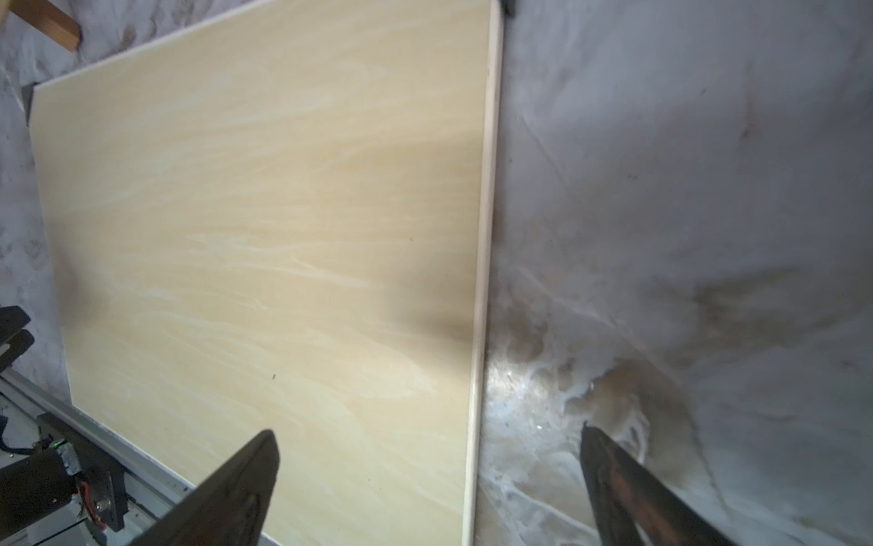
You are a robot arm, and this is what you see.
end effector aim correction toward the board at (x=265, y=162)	left by 9.4 cm, up by 6.2 cm
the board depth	17.1 cm
